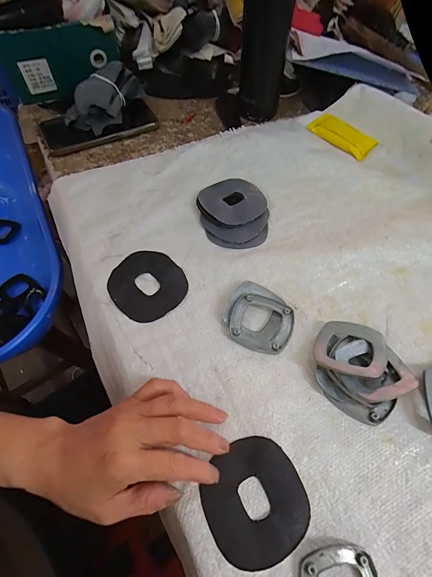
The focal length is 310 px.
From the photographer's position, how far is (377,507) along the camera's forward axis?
0.245 meters

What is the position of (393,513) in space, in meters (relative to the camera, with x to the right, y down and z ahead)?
(0.139, 0.176, 0.244)

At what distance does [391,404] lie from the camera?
0.277m

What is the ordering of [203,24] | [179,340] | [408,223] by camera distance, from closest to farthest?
[179,340]
[408,223]
[203,24]

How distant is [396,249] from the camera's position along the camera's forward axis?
0.362 metres

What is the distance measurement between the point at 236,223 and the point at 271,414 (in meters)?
0.218

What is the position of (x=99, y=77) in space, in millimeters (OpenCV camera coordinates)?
(-177, -321, 472)

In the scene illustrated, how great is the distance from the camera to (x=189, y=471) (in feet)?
0.751

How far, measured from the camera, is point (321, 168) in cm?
44.9

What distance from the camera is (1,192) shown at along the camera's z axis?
72.0 cm

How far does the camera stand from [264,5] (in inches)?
16.27

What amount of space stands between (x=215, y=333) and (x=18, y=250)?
22.10 inches

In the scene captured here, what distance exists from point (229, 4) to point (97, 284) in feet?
1.828

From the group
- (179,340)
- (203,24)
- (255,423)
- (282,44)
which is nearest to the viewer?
(255,423)

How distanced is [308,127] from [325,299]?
309 millimetres

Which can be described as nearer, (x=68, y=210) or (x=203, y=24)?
(x=68, y=210)

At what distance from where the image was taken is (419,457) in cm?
26.4

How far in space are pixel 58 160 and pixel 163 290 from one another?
263mm

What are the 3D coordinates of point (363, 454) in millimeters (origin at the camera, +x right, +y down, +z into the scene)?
(125, 141, 264)

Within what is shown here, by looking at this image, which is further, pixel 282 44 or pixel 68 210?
pixel 282 44

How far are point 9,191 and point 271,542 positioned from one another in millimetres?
819

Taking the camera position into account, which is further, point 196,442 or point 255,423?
point 255,423

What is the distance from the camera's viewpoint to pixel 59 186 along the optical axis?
41.2cm
